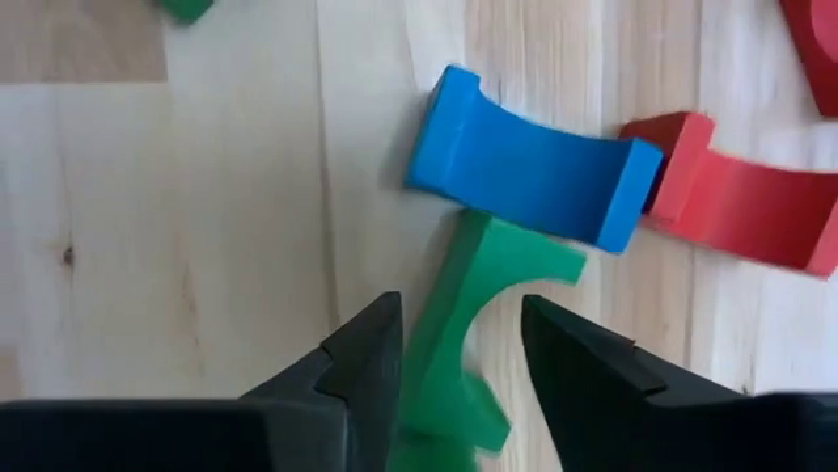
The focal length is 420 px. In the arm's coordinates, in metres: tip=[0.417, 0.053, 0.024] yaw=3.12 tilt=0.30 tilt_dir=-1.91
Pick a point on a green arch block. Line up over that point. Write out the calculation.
Green arch block: at (502, 256)
Where the gripper would land: (470, 309)
Gap right in the image ~ 0.007 m
Gap up in the image ~ 0.014 m
Image right, in the arm's axes = (cos(yaw), sin(yaw)) = (cos(3.12), sin(3.12)) = (-1.000, 0.022)
Image up, in the arm's axes = (-sin(yaw), cos(yaw)) = (-0.022, -1.000)
Move = gap right * image right + gap up * image up = 0.007 * (-1.000, 0.022) + 0.014 * (-0.022, -1.000) = (-0.007, -0.014) m
Goal = tip + move = (0.417, 0.053) + (-0.007, -0.014) = (0.410, 0.039) m
Length of the move = sqrt((-0.007)**2 + (-0.014)**2) = 0.016 m
Already lined up (within 0.02 m)? 0.016 < 0.02, so yes
